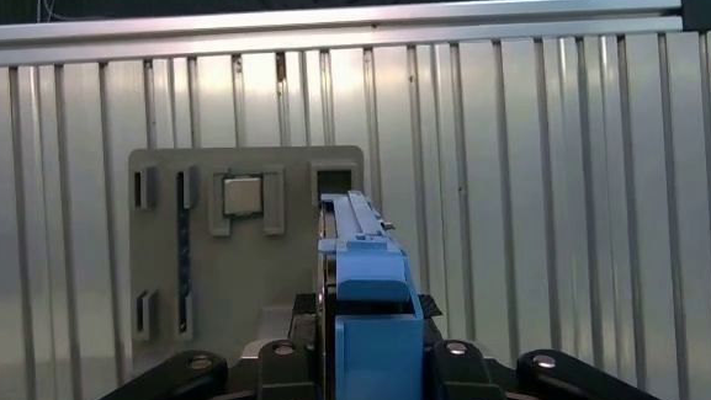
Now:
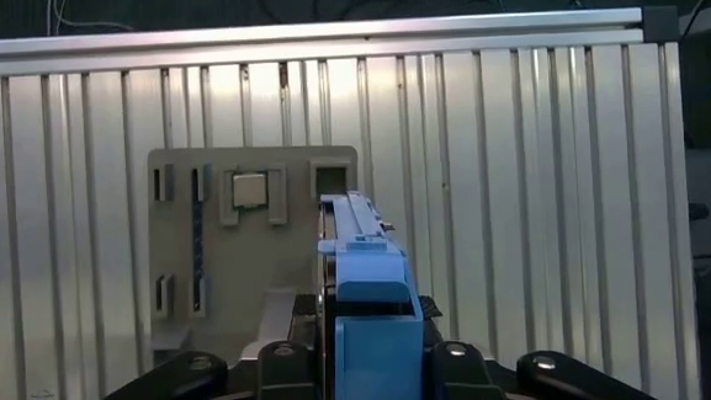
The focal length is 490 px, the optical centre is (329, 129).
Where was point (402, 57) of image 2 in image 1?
[413, 46]
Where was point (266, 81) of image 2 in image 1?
[262, 74]
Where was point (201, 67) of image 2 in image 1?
[188, 57]
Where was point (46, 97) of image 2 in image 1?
[15, 92]
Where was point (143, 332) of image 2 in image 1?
[124, 356]
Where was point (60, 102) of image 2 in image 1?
[31, 98]
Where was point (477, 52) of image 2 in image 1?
[497, 41]
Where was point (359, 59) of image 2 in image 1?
[365, 49]
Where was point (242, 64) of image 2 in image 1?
[234, 55]
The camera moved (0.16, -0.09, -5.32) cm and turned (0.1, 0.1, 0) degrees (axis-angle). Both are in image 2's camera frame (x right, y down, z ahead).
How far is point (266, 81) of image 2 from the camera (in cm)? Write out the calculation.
Match in image 1: (262, 74)
Lens distortion: small
With the camera's turn undone = (262, 74) rotated by (-0.1, -0.1, 0) degrees = (261, 75)
Disparity in y = 75 - 81 = -6 px, too small to triangulate
Depth ~ 49.6 cm
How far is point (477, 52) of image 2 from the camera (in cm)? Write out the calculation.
Match in image 1: (497, 41)
Lens distortion: small
With the camera's turn undone = (497, 41) rotated by (-0.1, -0.1, 0) degrees = (496, 42)
Disparity in x = 496 - 477 = 19 px
Pixels from centre = 496 - 329 = 167 px
Depth = (focal length * move right - pixels from centre * move ahead) / disparity = (490 * 0.16 - 167 * (-5.32)) / 19 = (78.4 - (-888.44)) / 19 = 966.84 / 19 = 50.9 cm
